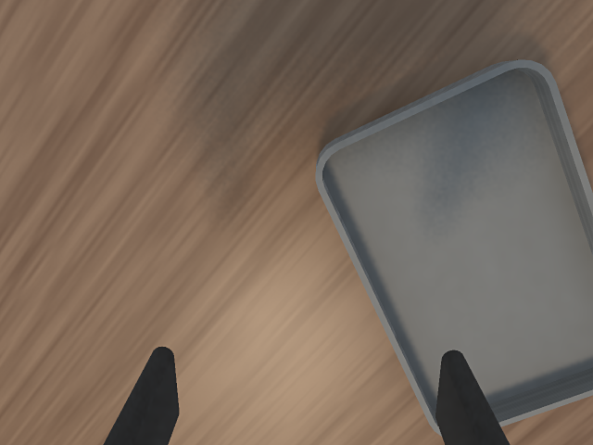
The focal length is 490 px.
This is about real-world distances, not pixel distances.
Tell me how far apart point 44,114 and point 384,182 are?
0.127 meters

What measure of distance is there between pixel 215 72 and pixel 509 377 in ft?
0.534

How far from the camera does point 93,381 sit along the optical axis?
0.209 meters

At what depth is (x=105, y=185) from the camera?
0.606 ft

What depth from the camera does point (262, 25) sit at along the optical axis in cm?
16.6

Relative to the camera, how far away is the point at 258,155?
0.586 ft

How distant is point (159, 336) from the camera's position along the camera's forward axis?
7.93 inches

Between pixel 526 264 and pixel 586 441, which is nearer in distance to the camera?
pixel 526 264

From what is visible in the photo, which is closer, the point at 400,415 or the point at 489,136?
the point at 489,136

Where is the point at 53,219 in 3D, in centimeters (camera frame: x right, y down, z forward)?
(-9.4, -0.1, 18.9)

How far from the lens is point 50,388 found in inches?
8.31

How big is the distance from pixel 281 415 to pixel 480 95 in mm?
150

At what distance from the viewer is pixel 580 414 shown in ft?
0.661

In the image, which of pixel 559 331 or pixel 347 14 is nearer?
pixel 347 14

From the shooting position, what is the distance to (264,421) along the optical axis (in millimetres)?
210

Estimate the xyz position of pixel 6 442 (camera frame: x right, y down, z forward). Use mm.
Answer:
(-131, 99, 220)

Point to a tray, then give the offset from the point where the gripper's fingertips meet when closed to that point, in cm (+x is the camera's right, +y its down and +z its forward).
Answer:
(474, 236), offset (6.3, -3.7, 5.0)

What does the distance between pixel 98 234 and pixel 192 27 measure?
8.6 cm
